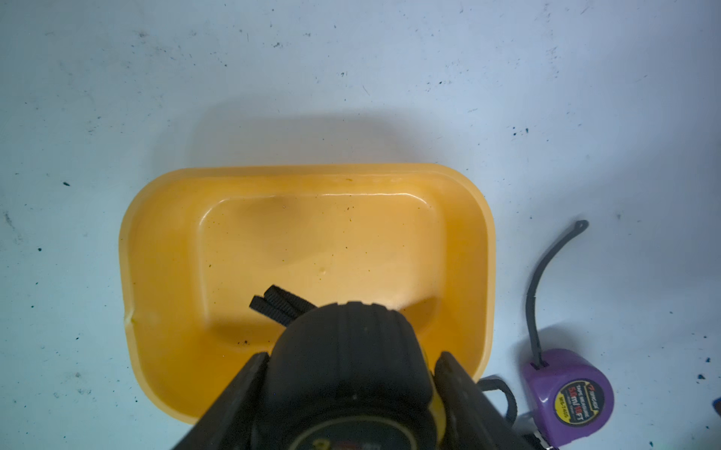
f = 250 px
* **straight-line distance the spot at (586, 181) to the storage box located at (163, 273):** 0.37 m
* **measured distance the spot at (178, 401) to the spot at (625, 71):** 0.45 m
* **line length the spot at (109, 279) to the spot at (468, 224):** 0.31 m
* **the spot at (178, 401) z distance from camera:** 0.18 m
* **the spot at (335, 53) → the spot at (335, 368) length:** 0.23 m
* **far object the spot at (109, 279) vs the storage box located at (163, 273):** The spot at (109, 279)
